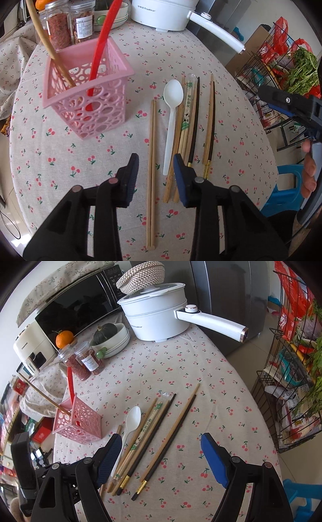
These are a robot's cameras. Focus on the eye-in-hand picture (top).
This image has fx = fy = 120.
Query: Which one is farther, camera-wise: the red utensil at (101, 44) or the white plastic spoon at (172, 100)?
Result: The white plastic spoon.
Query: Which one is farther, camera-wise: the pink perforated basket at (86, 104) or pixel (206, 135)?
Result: Pixel (206, 135).
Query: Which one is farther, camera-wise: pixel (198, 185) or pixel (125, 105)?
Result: Pixel (125, 105).
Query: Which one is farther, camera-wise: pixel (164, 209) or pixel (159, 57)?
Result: Pixel (159, 57).
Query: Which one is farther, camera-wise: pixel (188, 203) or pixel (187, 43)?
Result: Pixel (187, 43).
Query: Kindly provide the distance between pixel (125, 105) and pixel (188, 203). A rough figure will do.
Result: Roughly 11 centimetres.
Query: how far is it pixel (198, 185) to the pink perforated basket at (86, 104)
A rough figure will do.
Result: Roughly 11 centimetres.
